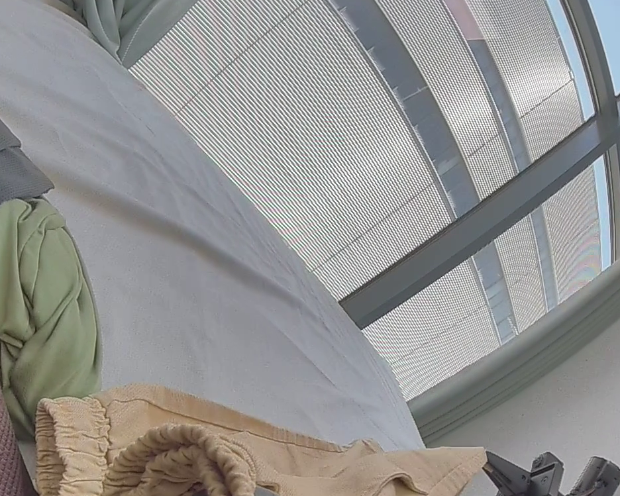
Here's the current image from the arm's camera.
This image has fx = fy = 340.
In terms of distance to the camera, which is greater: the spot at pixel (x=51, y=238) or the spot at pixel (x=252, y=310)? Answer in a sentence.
Of the spot at pixel (x=51, y=238) and the spot at pixel (x=252, y=310), the one with the larger depth is the spot at pixel (x=252, y=310).
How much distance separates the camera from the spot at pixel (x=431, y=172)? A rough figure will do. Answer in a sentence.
The estimated depth of the spot at pixel (x=431, y=172) from the camera is 138 cm.
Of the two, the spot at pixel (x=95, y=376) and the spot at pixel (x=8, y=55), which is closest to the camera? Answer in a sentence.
Of the spot at pixel (x=95, y=376) and the spot at pixel (x=8, y=55), the camera is closer to the spot at pixel (x=95, y=376).
